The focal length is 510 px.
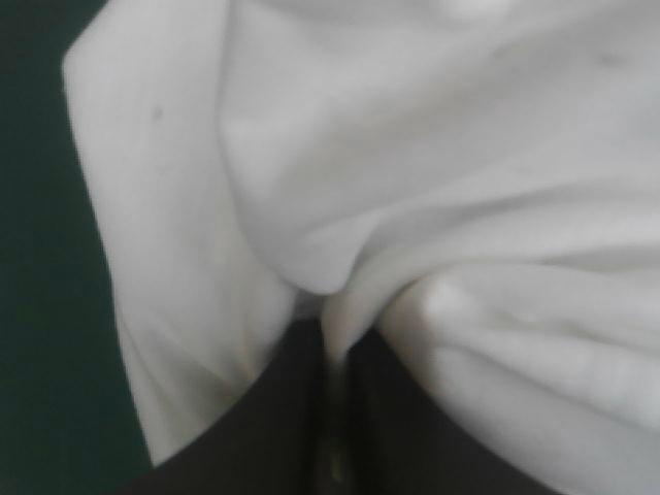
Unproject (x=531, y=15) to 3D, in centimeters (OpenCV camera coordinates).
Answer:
(3.8, -3.9, 9.7)

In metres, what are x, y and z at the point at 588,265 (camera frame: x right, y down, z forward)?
(0.049, 0.008, 0.096)

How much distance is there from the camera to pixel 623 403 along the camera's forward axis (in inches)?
3.65

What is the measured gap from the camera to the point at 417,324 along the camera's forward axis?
0.098m

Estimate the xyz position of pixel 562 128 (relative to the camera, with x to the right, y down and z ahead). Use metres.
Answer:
(0.043, -0.017, 0.094)

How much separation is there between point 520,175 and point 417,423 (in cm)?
4.9

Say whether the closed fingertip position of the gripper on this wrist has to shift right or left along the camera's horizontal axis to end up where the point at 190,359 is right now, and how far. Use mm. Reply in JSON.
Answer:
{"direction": "left", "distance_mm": 33}

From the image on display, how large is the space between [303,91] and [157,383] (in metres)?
0.075

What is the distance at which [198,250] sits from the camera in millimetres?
117

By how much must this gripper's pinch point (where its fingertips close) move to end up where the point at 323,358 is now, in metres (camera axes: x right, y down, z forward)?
(-0.003, -0.004, -0.016)

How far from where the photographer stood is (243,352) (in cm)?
11.3

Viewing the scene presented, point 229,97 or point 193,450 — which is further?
point 229,97

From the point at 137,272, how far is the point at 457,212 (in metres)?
0.073

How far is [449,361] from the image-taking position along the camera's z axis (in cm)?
9.8

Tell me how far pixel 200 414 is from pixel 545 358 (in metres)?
0.075

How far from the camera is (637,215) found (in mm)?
93

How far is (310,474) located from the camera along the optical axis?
0.098 metres

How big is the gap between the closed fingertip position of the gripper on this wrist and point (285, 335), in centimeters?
1.7

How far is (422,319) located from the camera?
0.098 m

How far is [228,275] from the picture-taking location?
11.5 centimetres

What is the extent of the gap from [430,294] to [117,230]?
0.238 ft

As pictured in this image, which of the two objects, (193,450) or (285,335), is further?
(285,335)

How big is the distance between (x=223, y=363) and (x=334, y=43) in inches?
2.91
